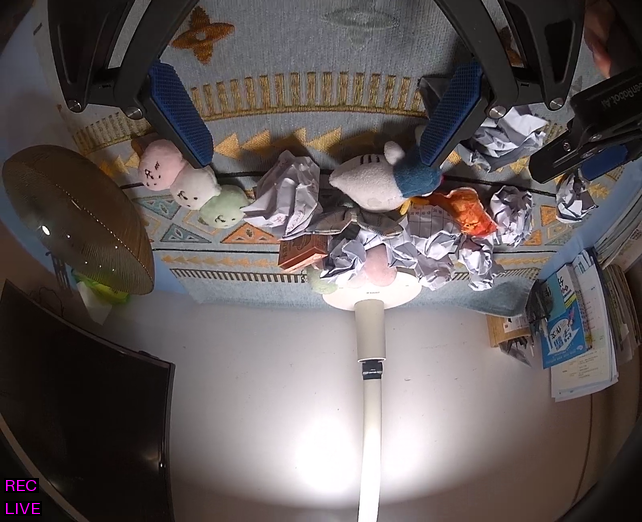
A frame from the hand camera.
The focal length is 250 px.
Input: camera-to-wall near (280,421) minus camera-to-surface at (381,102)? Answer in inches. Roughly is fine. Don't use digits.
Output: Seven inches.
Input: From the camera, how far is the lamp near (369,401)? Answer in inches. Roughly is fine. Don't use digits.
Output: Twelve inches.
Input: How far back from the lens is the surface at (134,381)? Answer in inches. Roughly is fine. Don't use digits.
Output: Ten inches.
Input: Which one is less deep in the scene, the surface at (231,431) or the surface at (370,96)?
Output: The surface at (370,96).
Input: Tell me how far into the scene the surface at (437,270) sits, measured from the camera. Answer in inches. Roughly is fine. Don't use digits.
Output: Ten inches.
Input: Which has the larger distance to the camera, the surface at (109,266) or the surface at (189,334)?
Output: The surface at (189,334).
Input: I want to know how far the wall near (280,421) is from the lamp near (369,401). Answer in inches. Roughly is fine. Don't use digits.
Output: Six inches.
